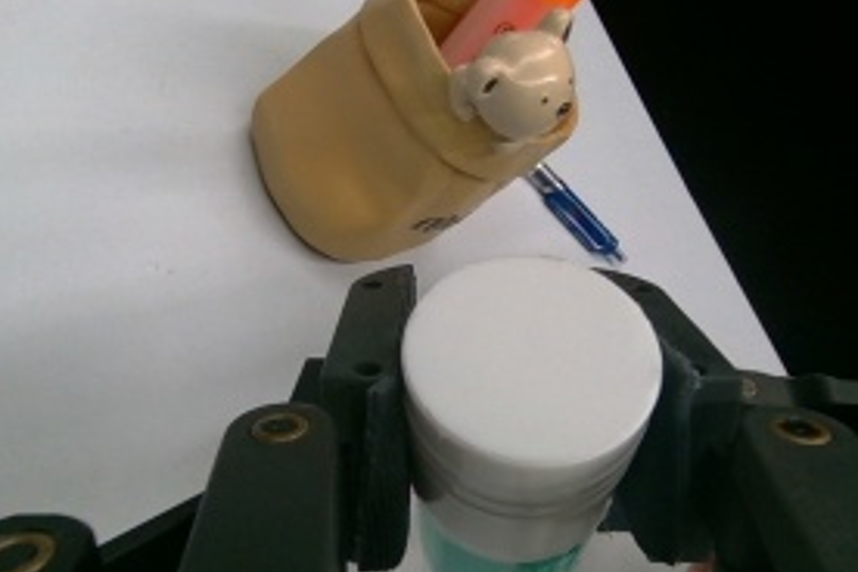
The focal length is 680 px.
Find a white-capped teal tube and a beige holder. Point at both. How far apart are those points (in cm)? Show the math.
White-capped teal tube: pixel (530, 337), depth ~ 8.9 cm
Beige holder: pixel (383, 169), depth ~ 19.4 cm
Offset across the image ~ 5.4 cm
Depth offset = 19.4 - 8.9 = 10.5 cm
Total distance = sqrt(offset across the image**2 + depth offset**2) = sqrt(5.4**2 + 10.5**2) = 11.8 cm
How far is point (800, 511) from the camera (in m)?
0.063
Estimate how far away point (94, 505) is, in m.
0.149
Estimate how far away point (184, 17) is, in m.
0.223
